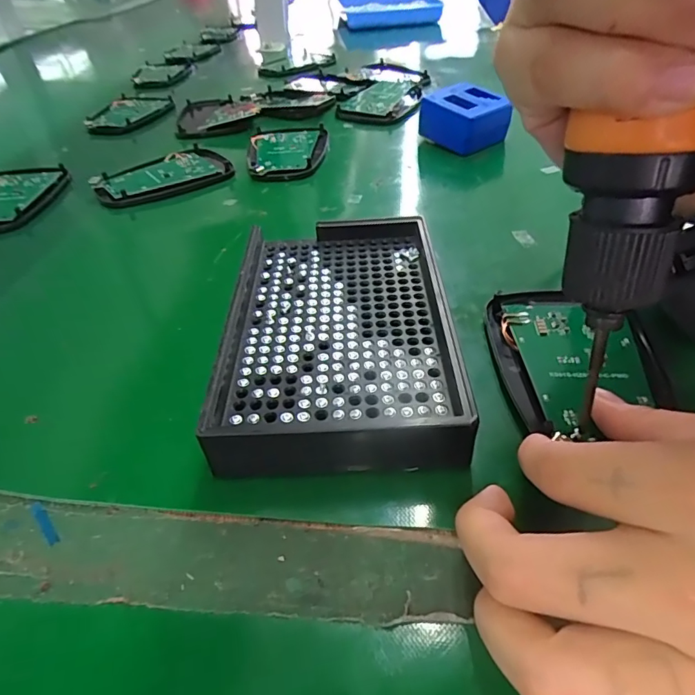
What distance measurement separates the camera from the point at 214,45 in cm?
73.7

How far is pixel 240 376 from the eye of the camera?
0.607ft

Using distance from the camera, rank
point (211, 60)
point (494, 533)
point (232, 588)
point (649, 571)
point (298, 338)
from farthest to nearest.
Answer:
point (211, 60), point (298, 338), point (232, 588), point (494, 533), point (649, 571)

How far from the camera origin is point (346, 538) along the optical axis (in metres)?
0.15

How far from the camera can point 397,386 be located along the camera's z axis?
0.580 ft

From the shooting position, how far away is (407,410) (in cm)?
16.8

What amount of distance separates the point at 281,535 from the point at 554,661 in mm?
83

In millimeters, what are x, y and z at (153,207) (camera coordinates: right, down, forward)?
(-137, -99, 339)

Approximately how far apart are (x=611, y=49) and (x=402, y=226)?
15.7 centimetres

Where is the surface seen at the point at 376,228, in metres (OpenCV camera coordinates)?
(0.015, -0.062, 0.252)

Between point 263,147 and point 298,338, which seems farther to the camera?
point 263,147

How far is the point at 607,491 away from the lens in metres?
0.11

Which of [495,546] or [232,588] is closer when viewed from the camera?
[495,546]

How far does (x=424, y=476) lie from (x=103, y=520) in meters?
0.11

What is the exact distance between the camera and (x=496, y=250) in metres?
0.27

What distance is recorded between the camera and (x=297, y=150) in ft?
1.25

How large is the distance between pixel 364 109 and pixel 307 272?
0.28m

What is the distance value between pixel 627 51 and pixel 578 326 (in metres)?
0.13

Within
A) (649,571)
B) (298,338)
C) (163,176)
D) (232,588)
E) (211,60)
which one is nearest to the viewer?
(649,571)

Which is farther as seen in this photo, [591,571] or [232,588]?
[232,588]

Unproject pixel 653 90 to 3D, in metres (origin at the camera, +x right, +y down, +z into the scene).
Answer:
(0.062, -0.052, 0.098)

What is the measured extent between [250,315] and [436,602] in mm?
135

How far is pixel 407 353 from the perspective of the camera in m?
0.19
